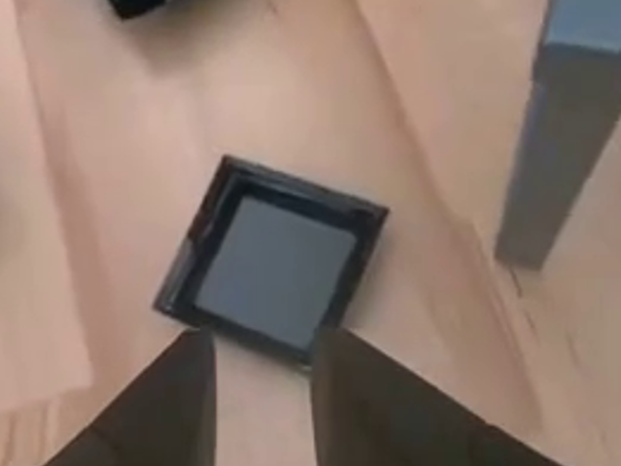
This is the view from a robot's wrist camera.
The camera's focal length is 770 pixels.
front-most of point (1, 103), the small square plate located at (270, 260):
The small square plate located at (270, 260).
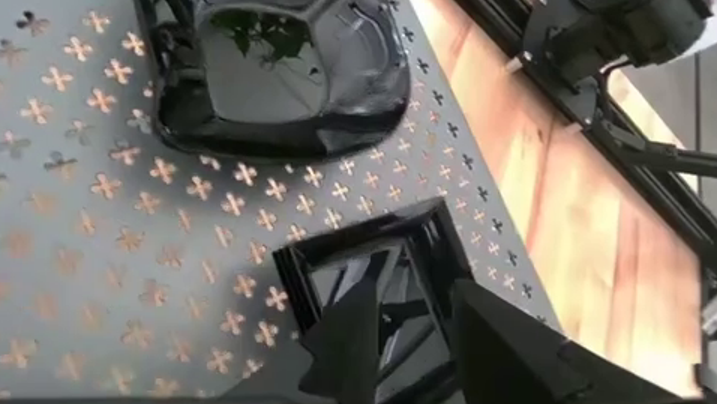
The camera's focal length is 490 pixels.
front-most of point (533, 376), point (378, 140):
Point (533, 376).
